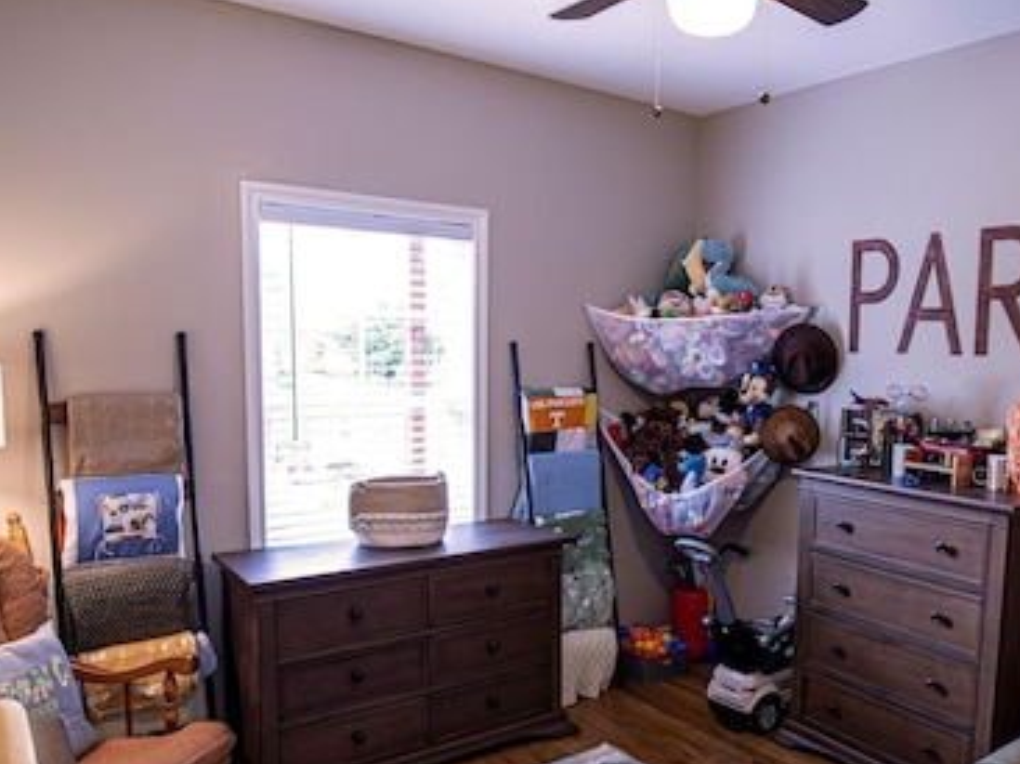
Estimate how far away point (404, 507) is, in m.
3.09
